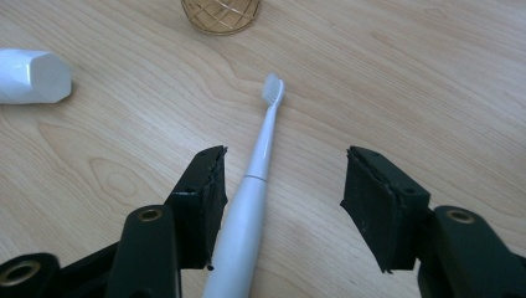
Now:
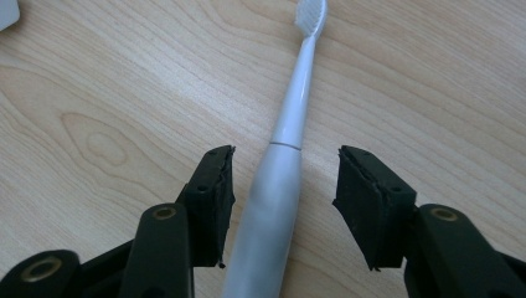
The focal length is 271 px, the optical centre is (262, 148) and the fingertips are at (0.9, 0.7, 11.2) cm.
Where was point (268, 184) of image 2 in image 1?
[241, 207]
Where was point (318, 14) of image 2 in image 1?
[277, 90]
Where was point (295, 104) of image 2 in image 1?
[262, 149]
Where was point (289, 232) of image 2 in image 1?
[256, 246]
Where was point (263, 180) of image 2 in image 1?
[237, 204]
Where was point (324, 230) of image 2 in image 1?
[286, 245]
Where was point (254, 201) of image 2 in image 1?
[230, 218]
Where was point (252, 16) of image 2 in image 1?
[234, 92]
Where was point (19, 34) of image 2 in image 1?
[67, 104]
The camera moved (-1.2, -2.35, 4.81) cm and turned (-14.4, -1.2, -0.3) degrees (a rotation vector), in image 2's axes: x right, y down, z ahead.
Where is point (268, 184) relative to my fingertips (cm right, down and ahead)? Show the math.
Match in image 1: (241, 207)
Lens distortion: small
Corrected for the turn = (241, 207) rotated by (14.4, 1.2, 0.3) degrees = (247, 138)
Disparity in y = 138 − 184 = -46 px
Pixels from centre = 138 − 148 = -10 px
Depth = (focal length × move down − pixels from centre × move ahead) / disparity = (271 × (-2.35) − (-10) × 4.81) / (-46) = (-636.85 − (-48.1)) / (-46) = -588.75 / (-46) = 12.8 cm
Right of the camera = (x − centre x) × depth / focal length = (268 − 262) × 12.8 / 271 = 0.3 cm
Down from the camera = (y − centre y) × depth / focal length = (184 − 148) × 12.8 / 271 = 1.7 cm
From the fingertips = (right, down, depth) − fingertips = (0.3, 1.7, 12.8) − (0.9, 0.7, 11.2) = (-0.6, 1.0, 1.6) cm
Between the fingers? maybe
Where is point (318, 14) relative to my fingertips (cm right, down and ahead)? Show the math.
Match in image 1: (277, 90)
Lens distortion: small
Corrected for the turn = (277, 90) rotated by (14.4, 1.2, 0.3) degrees = (285, 13)
Disparity in x = 285 − 318 = -33 px
Pixels from centre = 285 − 262 = 23 px
Depth = (focal length × move right − pixels from centre × move ahead) / disparity = (271 × (-1.2) − 23 × 4.81) / (-33) = (-325.2 − 110.63) / (-33) = -435.83 / (-33) = 13.2 cm
Right of the camera = (x − centre x) × depth / focal length = (318 − 262) × 13.2 / 271 = 2.7 cm
Down from the camera = (y − centre y) × depth / focal length = (14 − 148) × 13.2 / 271 = -6.5 cm
From the fingertips = (right, down, depth) − fingertips = (2.7, -6.5, 13.2) − (0.9, 0.7, 11.2) = (1.8, -7.2, 2.0) cm
Between the fingers? no
